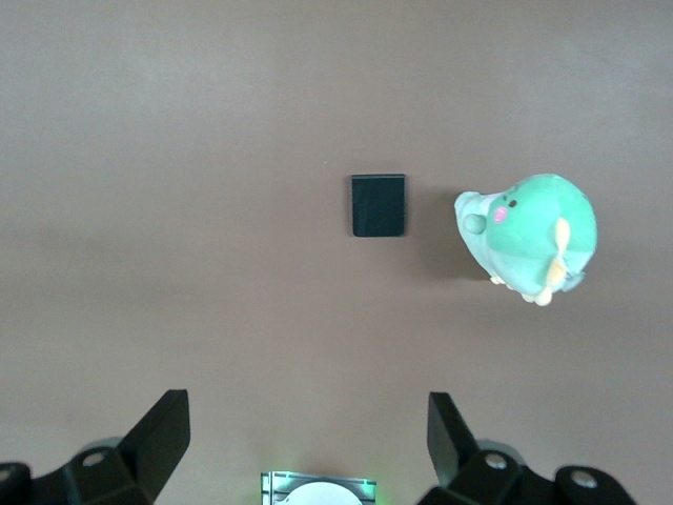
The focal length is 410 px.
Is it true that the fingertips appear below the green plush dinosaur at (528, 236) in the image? yes
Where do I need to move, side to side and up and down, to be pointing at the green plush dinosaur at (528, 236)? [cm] right by 19.4; up by 5.0
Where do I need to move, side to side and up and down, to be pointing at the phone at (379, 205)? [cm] right by 7.0; up by 8.0
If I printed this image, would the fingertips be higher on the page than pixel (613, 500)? yes
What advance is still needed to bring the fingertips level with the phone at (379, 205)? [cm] 41.0
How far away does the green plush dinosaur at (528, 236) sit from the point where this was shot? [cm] 38.8
